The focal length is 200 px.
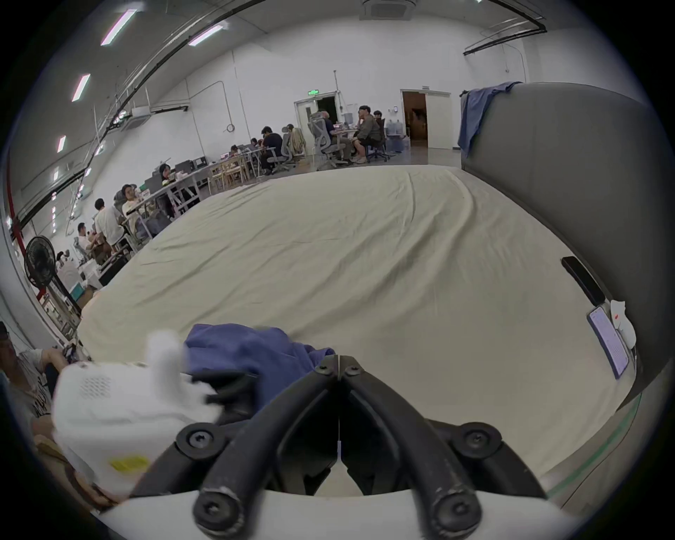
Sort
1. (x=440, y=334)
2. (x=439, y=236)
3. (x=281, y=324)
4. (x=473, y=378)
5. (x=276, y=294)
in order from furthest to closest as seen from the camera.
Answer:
1. (x=439, y=236)
2. (x=276, y=294)
3. (x=281, y=324)
4. (x=440, y=334)
5. (x=473, y=378)

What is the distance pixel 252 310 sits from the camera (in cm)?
34.9

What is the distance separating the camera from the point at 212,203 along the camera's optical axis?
3.839 ft

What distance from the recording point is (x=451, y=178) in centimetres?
83.7

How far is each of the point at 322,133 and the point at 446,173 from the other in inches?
123.48

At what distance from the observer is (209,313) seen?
1.171 ft

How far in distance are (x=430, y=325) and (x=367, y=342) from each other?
3.92 inches

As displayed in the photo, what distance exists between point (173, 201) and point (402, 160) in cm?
435.1

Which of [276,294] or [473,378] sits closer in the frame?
[473,378]

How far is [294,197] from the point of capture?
2.781 ft

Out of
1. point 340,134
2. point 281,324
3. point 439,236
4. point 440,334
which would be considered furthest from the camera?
point 340,134

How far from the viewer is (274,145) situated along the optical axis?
4012mm

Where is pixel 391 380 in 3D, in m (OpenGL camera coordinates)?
(0.067, -0.138, -0.220)

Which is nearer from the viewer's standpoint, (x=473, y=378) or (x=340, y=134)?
(x=473, y=378)

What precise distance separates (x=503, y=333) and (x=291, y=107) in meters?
7.764

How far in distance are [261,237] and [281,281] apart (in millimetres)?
245

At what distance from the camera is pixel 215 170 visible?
447.4cm

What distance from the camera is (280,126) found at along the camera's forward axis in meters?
5.691

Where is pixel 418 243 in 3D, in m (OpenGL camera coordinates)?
(0.187, 0.062, -0.433)

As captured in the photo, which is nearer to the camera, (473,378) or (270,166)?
(473,378)

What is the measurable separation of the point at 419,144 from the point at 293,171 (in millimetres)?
4670

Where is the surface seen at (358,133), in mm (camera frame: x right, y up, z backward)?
(443, 2832, -3497)

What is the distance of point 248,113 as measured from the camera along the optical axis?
17.512ft
